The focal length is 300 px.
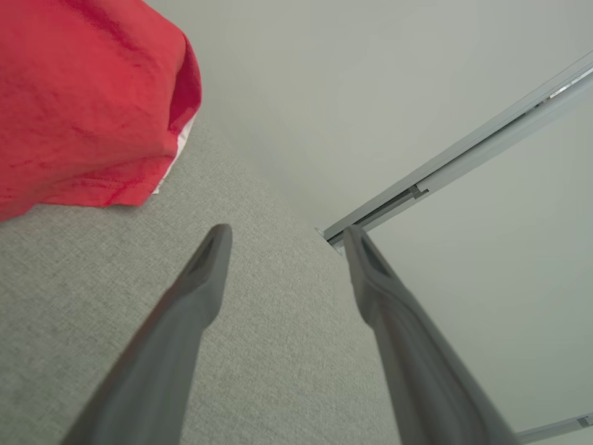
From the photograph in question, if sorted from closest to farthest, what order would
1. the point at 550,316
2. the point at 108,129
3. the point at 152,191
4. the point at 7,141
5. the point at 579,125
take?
the point at 7,141 → the point at 108,129 → the point at 152,191 → the point at 579,125 → the point at 550,316

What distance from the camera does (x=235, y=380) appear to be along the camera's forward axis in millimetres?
202

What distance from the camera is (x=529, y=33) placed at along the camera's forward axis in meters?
0.519

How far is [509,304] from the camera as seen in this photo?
0.809m

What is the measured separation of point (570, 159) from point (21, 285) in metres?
0.875

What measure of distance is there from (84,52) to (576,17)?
2.468 feet

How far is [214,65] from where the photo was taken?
61.5 cm

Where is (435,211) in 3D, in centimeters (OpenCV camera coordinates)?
(33.5, -2.7, 72.2)

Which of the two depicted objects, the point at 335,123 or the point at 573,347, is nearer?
the point at 335,123

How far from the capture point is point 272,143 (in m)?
0.682

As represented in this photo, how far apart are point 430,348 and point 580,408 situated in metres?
1.398

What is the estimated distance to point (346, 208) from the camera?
29.22 inches

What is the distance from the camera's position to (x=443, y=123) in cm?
61.8

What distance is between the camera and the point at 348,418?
10.26 inches

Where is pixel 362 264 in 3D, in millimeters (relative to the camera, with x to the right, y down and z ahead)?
(19, 12, 86)

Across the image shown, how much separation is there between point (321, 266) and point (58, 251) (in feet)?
0.901

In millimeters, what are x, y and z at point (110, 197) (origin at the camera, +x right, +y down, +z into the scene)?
(-123, -16, 198)

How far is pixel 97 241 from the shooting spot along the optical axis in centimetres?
18.3

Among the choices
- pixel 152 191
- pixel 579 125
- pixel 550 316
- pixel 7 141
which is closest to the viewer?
pixel 7 141

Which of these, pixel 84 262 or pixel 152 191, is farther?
pixel 152 191

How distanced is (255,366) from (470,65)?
640 millimetres

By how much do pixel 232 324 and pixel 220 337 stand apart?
0.015m

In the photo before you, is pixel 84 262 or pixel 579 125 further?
pixel 579 125
